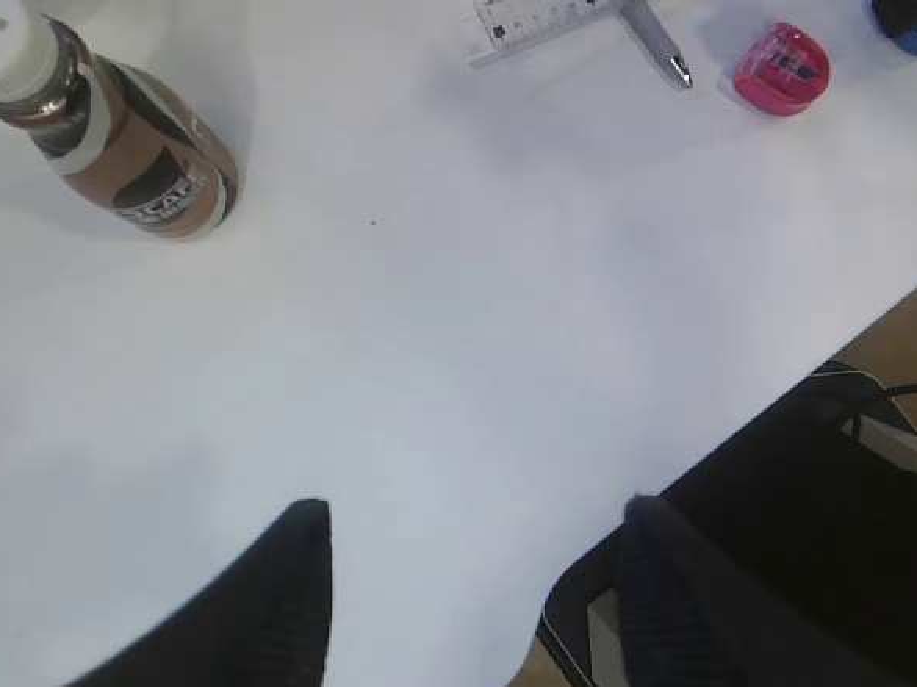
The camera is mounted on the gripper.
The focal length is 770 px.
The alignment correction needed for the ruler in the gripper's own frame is 0.019 meters right and 0.085 meters up.
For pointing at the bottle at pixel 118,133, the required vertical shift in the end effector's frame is up.
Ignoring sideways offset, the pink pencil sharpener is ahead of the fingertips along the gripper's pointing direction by 0.298 meters.
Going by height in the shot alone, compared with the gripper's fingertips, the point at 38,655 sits lower.
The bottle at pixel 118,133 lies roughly 0.233 meters from the fingertips.
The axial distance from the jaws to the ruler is 0.329 meters.
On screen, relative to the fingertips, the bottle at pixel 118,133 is higher.
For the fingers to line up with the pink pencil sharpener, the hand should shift 0.152 meters right.
